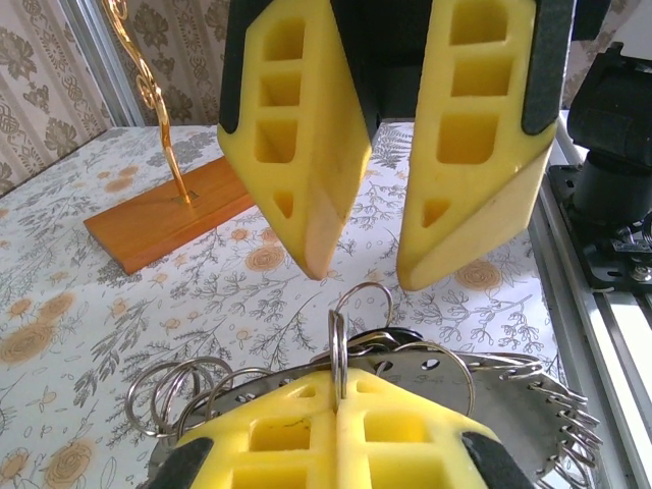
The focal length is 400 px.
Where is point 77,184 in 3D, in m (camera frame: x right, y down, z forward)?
(-0.372, -0.089, 0.582)

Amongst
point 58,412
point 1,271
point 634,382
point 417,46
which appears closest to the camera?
point 417,46

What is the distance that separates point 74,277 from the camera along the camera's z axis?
40.8 cm

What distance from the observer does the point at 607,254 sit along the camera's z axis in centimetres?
34.0

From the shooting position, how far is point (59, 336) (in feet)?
1.13

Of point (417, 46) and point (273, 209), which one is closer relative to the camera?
point (273, 209)

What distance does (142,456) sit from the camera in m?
0.25

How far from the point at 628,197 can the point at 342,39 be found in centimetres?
35.3

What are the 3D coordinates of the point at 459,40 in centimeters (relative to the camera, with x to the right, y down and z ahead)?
(2.7, -4.2, 8.1)

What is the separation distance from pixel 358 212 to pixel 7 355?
13.81 inches

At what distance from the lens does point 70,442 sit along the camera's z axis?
26.6 cm

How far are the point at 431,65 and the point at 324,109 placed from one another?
0.080ft

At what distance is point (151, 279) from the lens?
15.44 inches

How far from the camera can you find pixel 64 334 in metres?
0.35

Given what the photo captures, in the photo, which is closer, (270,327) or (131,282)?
(270,327)

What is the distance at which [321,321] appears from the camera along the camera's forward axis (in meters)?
0.33

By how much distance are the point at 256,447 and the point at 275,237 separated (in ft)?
1.19

